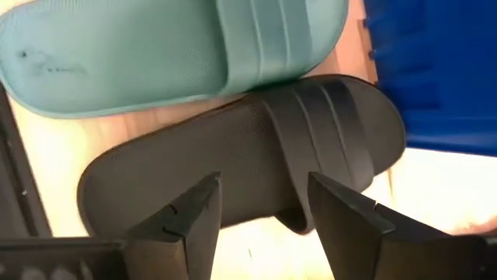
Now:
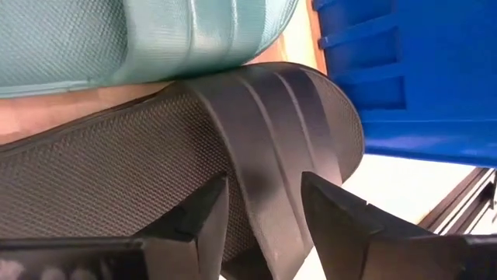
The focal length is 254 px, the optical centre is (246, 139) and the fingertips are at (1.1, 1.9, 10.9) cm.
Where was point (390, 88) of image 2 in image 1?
[428, 91]
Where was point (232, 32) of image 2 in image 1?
[286, 58]
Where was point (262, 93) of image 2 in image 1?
[306, 103]
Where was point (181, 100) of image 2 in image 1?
[253, 107]
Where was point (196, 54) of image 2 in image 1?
[263, 75]
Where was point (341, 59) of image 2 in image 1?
[389, 67]
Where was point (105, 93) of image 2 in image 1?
[212, 100]
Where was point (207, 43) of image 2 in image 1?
[270, 67]
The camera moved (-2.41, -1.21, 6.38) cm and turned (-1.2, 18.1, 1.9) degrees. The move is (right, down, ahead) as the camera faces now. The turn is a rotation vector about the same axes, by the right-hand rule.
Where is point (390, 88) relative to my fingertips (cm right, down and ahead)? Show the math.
Match in image 1: (428, 91)
Lens distortion: small
With the camera's turn undone = (428, 91) rotated by (1.2, -18.1, -1.9) degrees = (325, 89)
Shift in x = 325 − 390 = -65 px
Pixels from centre = 325 − 246 = 79 px
Depth = (focal length × move right − pixels from centre × move ahead) ÷ shift = (254 × (-2.41) − 79 × 6.38) ÷ (-65) = (-612.14 − 504.02) ÷ (-65) = -1116.16 ÷ (-65) = 17.2 cm
Right of the camera ≈ 9.9 cm
Down from the camera ≈ -3.5 cm
From the fingertips = (right, down, depth) − fingertips = (9.9, -3.5, 17.2) − (1.1, 1.9, 10.9) = (8.8, -5.4, 6.3) cm
Would closing now pinch that exact spot? no
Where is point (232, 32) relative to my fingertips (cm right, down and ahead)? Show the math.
Match in image 1: (286, 58)
Lens distortion: small
With the camera's turn undone = (286, 58) rotated by (1.2, -18.1, -1.9) degrees = (202, 52)
Shift in x = 202 − 232 = -30 px
Pixels from centre = 202 − 246 = -44 px
Depth = (focal length × move right − pixels from centre × move ahead) ÷ shift = (254 × (-2.41) − (-44) × 6.38) ÷ (-30) = (-612.14 − (-280.72)) ÷ (-30) = -331.42 ÷ (-30) = 11.0 cm
Right of the camera = (x − centre x) × depth ÷ focal length = (232 − 246) × 11.0 ÷ 254 = -0.6 cm
Down from the camera = (y − centre y) × depth ÷ focal length = (32 − 139) × 11.0 ÷ 254 = -4.6 cm
From the fingertips = (right, down, depth) − fingertips = (-0.6, -4.6, 11.0) − (1.1, 1.9, 10.9) = (-1.7, -6.5, 0.1) cm
Would closing now pinch that exact spot? no
